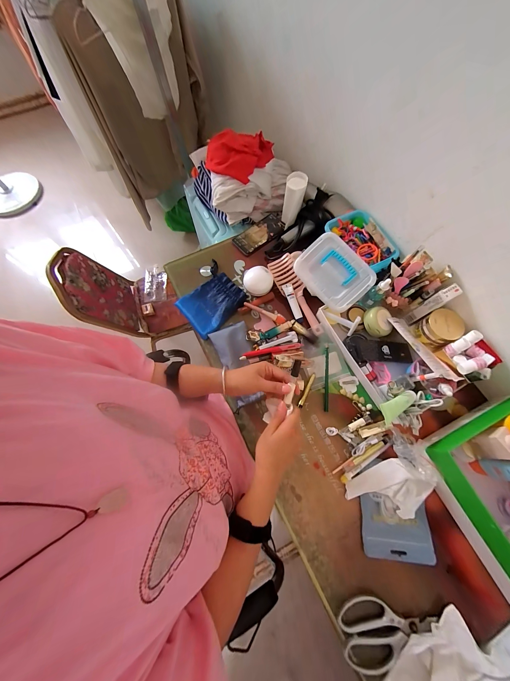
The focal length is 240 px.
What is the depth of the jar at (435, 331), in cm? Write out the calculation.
Edges: (420, 341), (460, 316)
Physical span parallel to the image plane ≈ 10.8 cm
Span in the image = sqrt((460 - 420)^2 + (341 - 316)^2) = 47 px
Distance = focal length * physical span / span in the image = 240 * 10.8 / 47 = 55.1 cm
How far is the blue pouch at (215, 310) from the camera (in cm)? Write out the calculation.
Edges: (188, 322), (237, 285)
Physical span parallel to the image plane ≈ 15.8 cm
Span in the image = sqrt((237 - 188)^2 + (322 - 285)^2) = 61 px
Distance = focal length * physical span / span in the image = 240 * 15.8 / 61 = 62.2 cm
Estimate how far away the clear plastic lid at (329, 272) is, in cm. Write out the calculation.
Edges: (307, 247), (359, 299)
Physical span parallel to the image plane ≈ 17.5 cm
Span in the image = sqrt((359 - 307)^2 + (299 - 247)^2) = 74 px
Distance = focal length * physical span / span in the image = 240 * 17.5 / 74 = 56.8 cm
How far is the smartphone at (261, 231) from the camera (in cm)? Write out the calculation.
Edges: (234, 245), (280, 216)
Physical span parallel to the image plane ≈ 16.2 cm
Span in the image = sqrt((280 - 234)^2 + (245 - 216)^2) = 54 px
Distance = focal length * physical span / span in the image = 240 * 16.2 / 54 = 72.0 cm
